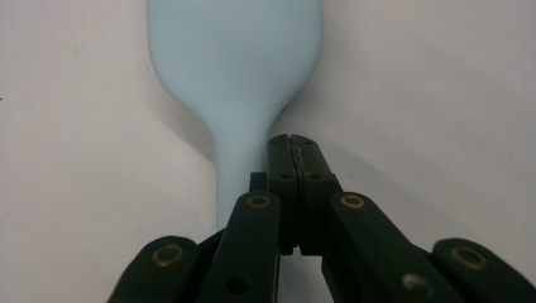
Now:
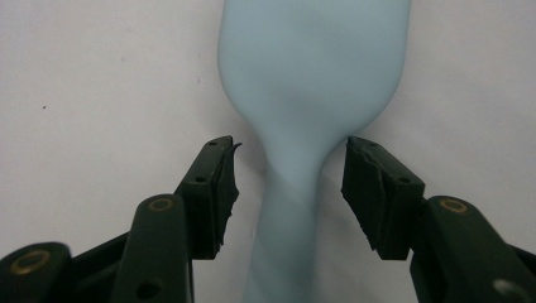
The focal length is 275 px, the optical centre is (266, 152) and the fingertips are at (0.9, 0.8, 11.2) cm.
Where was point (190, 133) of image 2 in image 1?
[143, 120]
